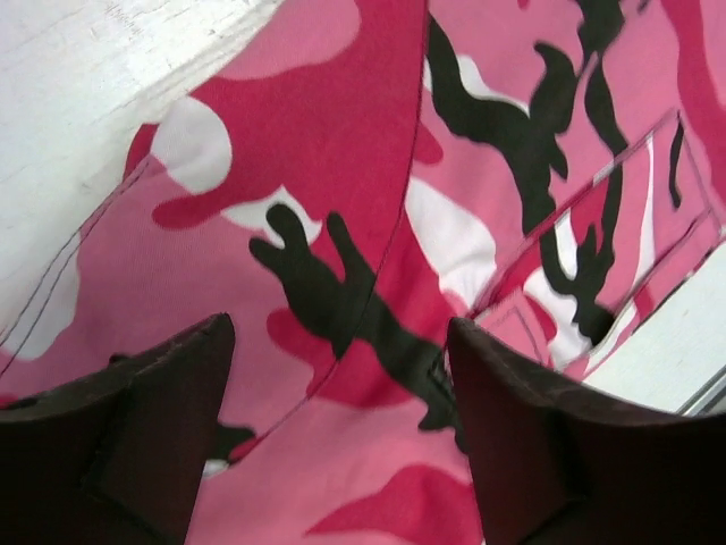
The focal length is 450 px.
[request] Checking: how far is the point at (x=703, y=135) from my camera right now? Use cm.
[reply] 27.2cm
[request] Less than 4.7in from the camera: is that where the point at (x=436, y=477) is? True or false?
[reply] false
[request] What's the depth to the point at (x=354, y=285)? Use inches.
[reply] 8.0in
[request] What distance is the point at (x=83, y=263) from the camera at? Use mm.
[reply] 164mm
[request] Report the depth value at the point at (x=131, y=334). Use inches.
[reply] 6.8in
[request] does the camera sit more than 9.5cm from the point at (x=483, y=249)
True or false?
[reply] true
